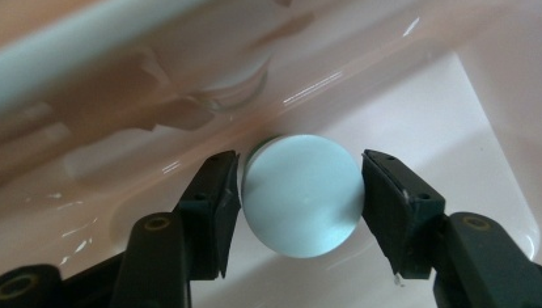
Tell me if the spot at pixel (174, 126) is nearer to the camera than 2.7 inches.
no
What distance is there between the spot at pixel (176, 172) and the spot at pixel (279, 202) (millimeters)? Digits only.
77
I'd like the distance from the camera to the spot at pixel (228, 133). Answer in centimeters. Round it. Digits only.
14
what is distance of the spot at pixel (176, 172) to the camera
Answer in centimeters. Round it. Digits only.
14
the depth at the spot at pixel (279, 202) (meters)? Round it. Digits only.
0.08
